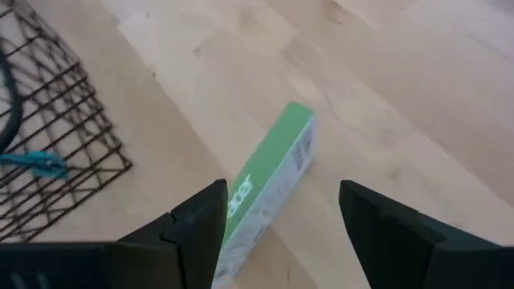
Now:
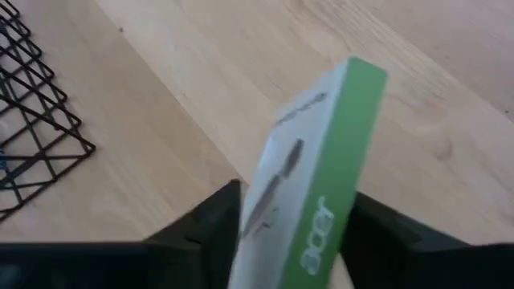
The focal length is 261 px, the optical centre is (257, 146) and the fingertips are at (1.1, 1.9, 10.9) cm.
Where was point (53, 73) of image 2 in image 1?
[102, 107]
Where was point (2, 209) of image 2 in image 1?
[61, 208]
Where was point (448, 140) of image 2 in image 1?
[395, 165]
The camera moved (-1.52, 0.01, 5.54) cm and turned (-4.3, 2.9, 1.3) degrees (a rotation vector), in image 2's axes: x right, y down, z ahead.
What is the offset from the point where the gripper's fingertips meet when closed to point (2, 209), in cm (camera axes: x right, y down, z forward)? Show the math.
In image 1: (61, 208)
Lens distortion: small
Without the rotation = (61, 208) rotated by (4.3, -2.9, -1.3) degrees = (44, 194)
Parallax in x = 44 − 2 = 42 px
Pixels from centre = 44 − 257 = -213 px
Depth = (focal length × move right − pixels from centre × move ahead) / parallax = (261 × (-1.52) − (-213) × 5.54) / 42 = (-396.72 − (-1180.02)) / 42 = 783.3 / 42 = 18.6 cm
Right of the camera ≈ -18.4 cm
Down from the camera ≈ 4.6 cm
From the fingertips = (right, down, depth) − fingertips = (-18.4, 4.6, 18.6) − (1.1, 1.9, 10.9) = (-19.5, 2.7, 7.7) cm
Would the fingertips close on that exact spot? no
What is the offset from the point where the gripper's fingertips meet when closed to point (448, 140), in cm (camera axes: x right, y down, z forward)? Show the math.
In image 1: (395, 165)
Lens distortion: small
Without the rotation = (395, 165) rotated by (4.3, -2.9, -1.3) degrees = (378, 142)
Parallax in x = 378 − 448 = -70 px
Pixels from centre = 378 − 257 = 121 px
Depth = (focal length × move right − pixels from centre × move ahead) / parallax = (261 × (-1.52) − 121 × 5.54) / (-70) = (-396.72 − 670.34) / (-70) = -1067.06 / (-70) = 15.2 cm
Right of the camera = (x − centre x) × depth / focal length = (448 − 257) × 15.2 / 261 = 11.1 cm
Down from the camera = (y − centre y) × depth / focal length = (140 − 146) × 15.2 / 261 = -0.3 cm
From the fingertips = (right, down, depth) − fingertips = (11.1, -0.3, 15.2) − (1.1, 1.9, 10.9) = (10.0, -2.2, 4.3) cm
Would the fingertips close on that exact spot? no
